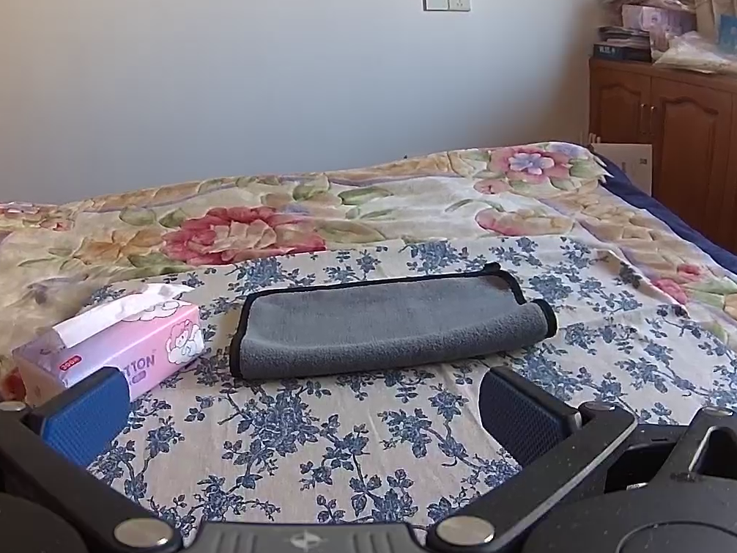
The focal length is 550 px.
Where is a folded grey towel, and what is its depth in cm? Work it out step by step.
Location: (387, 324)
Opposite edges: (231, 341), (548, 304)
Size in pixels = sqrt((548 - 231)^2 + (341 - 304)^2) = 319 px
Real size: about 29.7 cm
Depth = focal length * real size / size in pixels = 550 * 29.7 / 319 = 51.2 cm
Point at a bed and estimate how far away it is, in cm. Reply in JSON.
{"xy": [228, 207], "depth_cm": 102.7}
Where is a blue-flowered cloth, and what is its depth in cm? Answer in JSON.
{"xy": [340, 427], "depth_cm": 40.4}
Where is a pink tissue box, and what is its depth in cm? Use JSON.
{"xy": [116, 350], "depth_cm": 42.5}
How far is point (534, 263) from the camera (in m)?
0.668
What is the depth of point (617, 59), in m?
1.672
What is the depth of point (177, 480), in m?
0.355
